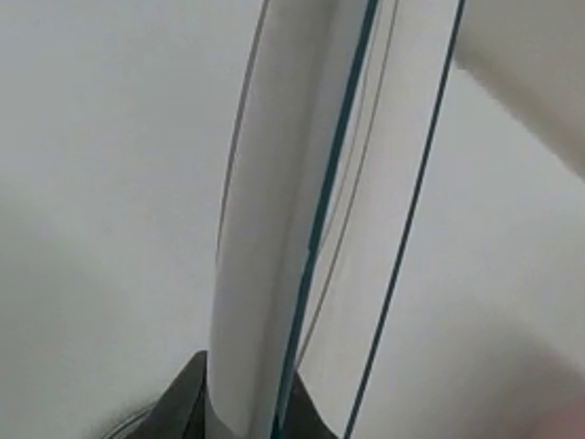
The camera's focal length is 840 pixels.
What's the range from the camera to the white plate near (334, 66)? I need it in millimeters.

99 millimeters

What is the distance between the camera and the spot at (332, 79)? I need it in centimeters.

9.9 centimeters

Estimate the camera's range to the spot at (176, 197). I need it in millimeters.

487 millimeters

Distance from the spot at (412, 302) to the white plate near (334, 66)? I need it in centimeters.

42.1 centimeters

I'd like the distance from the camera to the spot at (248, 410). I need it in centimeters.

10.6 centimeters

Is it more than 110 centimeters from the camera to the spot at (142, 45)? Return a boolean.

False

